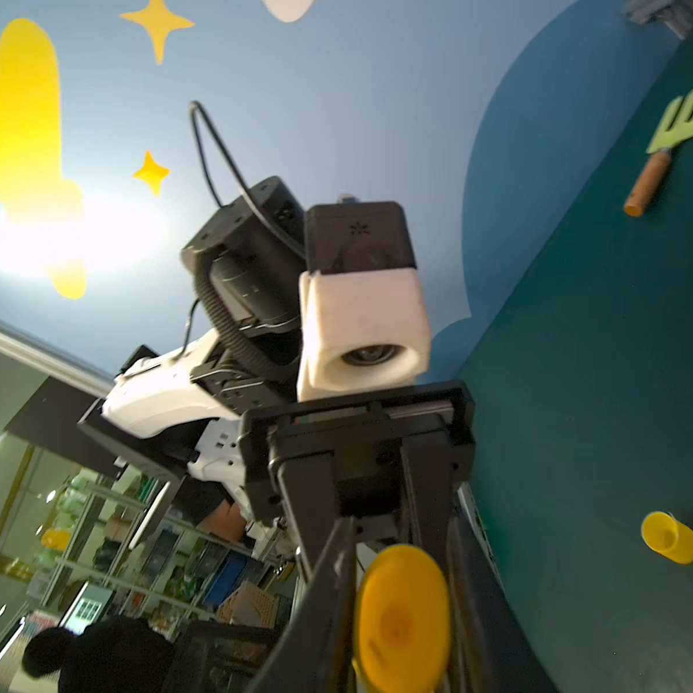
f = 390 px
the yellow cap fingertip range: 1.5 cm.
